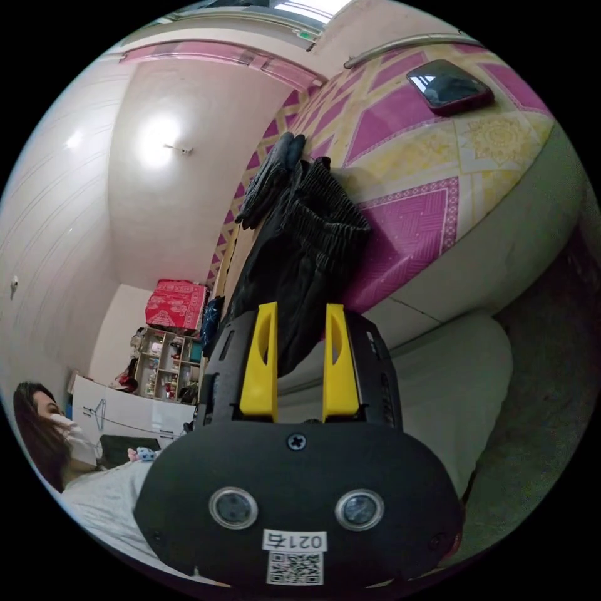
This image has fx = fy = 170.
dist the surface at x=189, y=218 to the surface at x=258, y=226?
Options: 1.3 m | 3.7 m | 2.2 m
2.2 m
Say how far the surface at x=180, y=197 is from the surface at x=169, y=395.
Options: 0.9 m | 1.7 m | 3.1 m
3.1 m
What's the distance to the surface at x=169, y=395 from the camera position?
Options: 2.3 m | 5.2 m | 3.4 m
2.3 m
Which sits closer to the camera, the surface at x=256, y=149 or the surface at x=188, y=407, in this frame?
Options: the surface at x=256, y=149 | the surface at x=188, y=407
the surface at x=256, y=149
